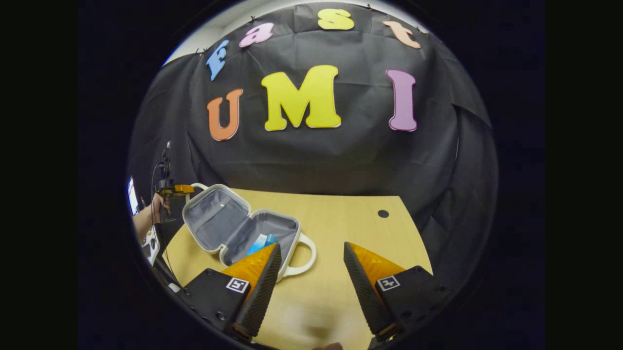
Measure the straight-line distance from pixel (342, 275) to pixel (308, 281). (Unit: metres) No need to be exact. 0.11 m
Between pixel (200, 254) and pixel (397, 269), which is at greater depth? Pixel (200, 254)
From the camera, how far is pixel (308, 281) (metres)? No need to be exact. 0.36 m
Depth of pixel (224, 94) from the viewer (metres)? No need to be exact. 0.66 m
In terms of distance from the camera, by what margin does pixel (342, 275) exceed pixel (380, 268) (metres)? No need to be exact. 0.28 m
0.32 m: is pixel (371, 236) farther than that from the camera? Yes
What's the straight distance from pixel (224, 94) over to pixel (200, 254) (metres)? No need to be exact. 0.95 m
